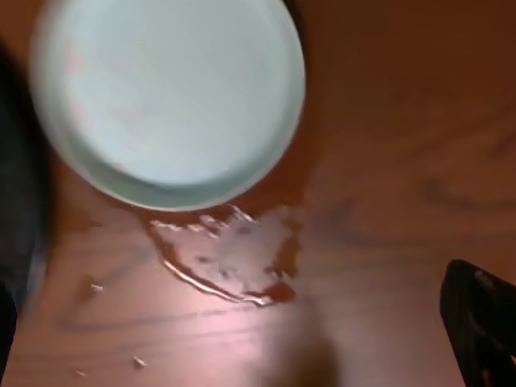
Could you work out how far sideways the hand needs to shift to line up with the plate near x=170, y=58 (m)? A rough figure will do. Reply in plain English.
The TCP must translate sideways to align with the plate near x=170, y=58, by 0.03 m to the left.
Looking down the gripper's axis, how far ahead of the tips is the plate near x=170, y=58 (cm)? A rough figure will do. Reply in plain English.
The fingertips would come level with the plate near x=170, y=58 after a forward move of 24 cm.
